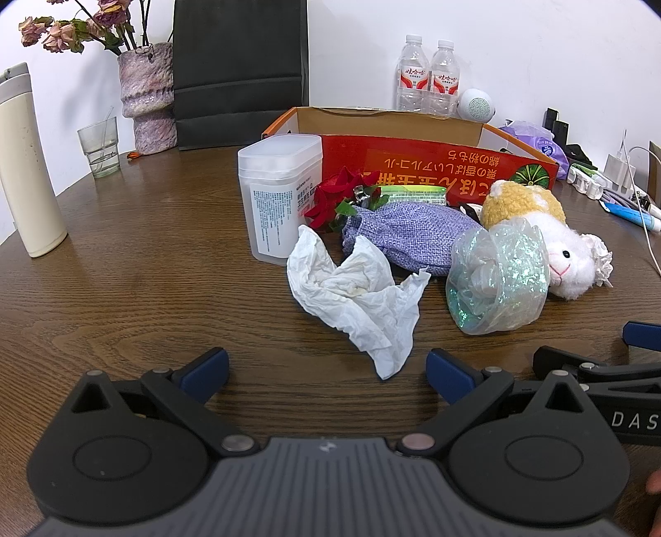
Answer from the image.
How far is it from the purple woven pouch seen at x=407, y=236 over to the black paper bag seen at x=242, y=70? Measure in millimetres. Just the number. 463
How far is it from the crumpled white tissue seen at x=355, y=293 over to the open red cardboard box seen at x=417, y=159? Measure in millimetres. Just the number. 177
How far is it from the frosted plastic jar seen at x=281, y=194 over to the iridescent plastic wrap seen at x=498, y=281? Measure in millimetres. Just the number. 136
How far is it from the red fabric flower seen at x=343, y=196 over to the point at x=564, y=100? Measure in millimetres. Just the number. 750
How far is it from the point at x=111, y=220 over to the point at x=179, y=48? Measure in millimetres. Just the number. 372
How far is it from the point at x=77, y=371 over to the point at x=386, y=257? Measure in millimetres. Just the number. 215
